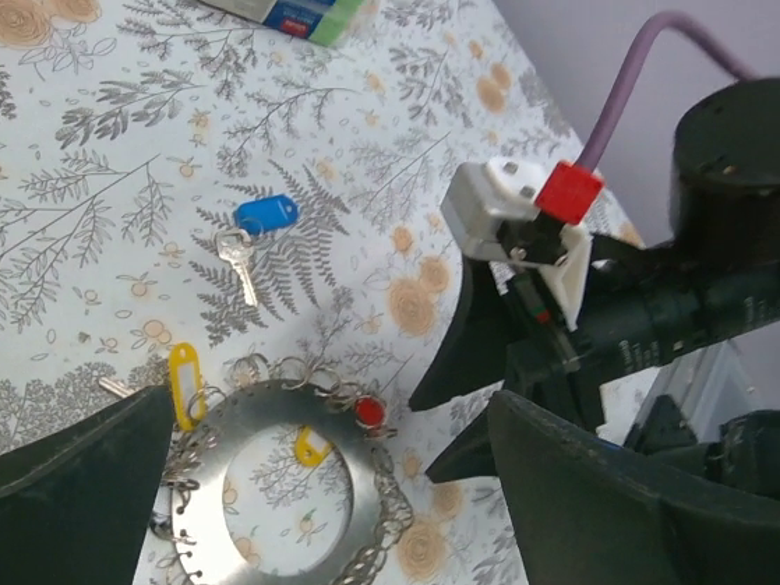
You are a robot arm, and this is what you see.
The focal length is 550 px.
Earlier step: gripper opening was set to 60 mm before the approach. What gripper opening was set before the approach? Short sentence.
The gripper opening was set to 60 mm.
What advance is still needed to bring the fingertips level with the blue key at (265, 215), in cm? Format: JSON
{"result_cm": 21.3}
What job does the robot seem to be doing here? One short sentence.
It seems to be sorting or picking up tagged keys on the table.
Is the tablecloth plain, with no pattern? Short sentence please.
No, it has a printed pattern of leaves and flowers.
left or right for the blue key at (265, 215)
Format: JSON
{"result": "left"}
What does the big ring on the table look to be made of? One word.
Metal
